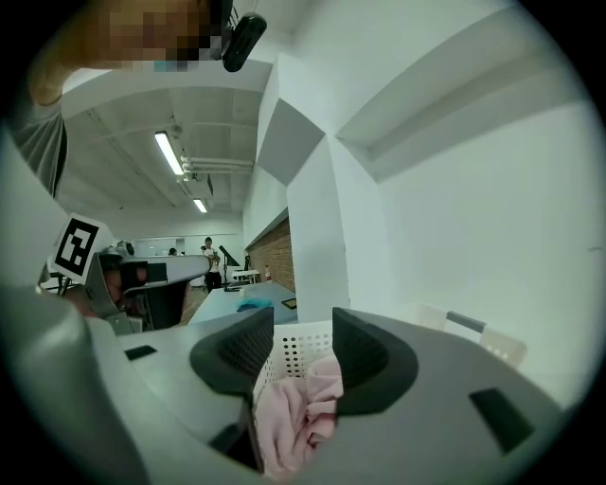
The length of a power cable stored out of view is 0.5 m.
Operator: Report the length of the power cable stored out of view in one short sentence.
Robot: The power cable is 0.5 m long.
Operator: Is the spot at <298, 355> less than 0.1 m out from the lens?
Robot: nope
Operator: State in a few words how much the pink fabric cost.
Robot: Can't tell from the photo
Operator: Would you say the spot at <255, 273> lies more than 5.8 m from where the camera is?
Robot: nope
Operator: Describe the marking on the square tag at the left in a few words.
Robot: Black-and-white blocky marker pattern
Operator: distance camera the spot at <240, 179>
No need to be exact.
Robot: 3.2 m
Operator: In the actual world, the spot at <298, 355> is how far from the spot at <255, 273>? No need to be exact.
Robot: 2.9 m
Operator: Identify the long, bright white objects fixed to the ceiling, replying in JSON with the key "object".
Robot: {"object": "ceiling lights"}
